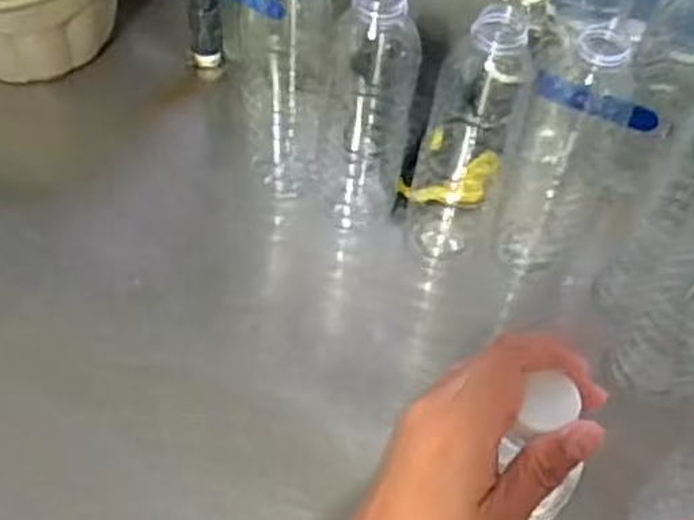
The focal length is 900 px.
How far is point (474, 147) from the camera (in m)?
0.57
